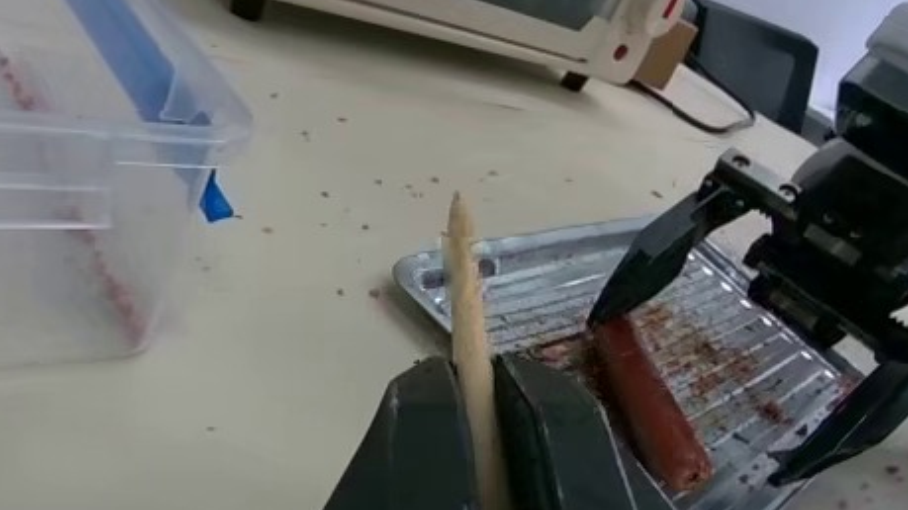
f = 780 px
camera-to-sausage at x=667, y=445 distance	23.9 centimetres
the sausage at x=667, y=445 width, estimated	1.7 centimetres
